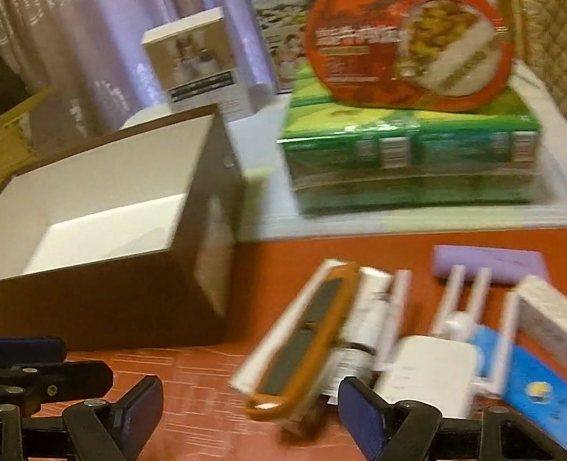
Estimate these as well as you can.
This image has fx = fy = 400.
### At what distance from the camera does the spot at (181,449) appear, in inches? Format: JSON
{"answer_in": 10.9}

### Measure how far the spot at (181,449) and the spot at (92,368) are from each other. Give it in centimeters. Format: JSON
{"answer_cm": 14.7}

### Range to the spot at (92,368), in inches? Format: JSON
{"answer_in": 6.8}

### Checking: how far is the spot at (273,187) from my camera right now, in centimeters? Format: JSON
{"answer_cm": 50.8}

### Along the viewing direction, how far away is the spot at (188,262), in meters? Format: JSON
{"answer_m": 0.307}

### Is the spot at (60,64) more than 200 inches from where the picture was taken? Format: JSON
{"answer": false}

